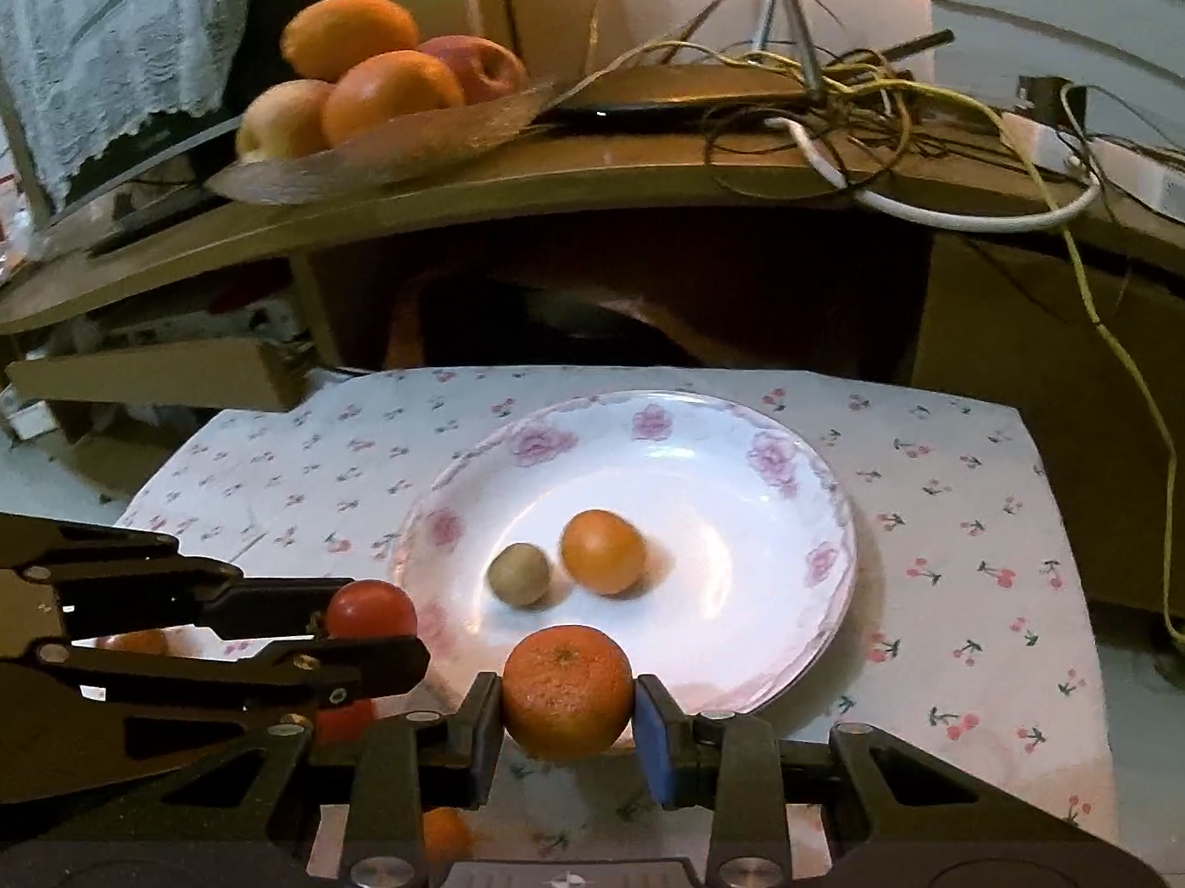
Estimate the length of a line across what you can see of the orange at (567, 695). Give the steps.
Actual size: about 2.7 cm
Opposite edges: (567, 625), (567, 758)
Apparent size = 758 - 625 = 133 px
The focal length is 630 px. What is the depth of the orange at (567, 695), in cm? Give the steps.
Distance from the camera = focal length * actual size / apparent size = 630 * 2.7 / 133 = 12.8 cm
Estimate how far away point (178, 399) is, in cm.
40.8
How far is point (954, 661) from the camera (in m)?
0.177
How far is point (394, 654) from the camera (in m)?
0.149
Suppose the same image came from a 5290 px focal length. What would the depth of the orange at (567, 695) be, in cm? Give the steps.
Distance from the camera = focal length * actual size / apparent size = 5290 * 2.7 / 133 = 107.4 cm
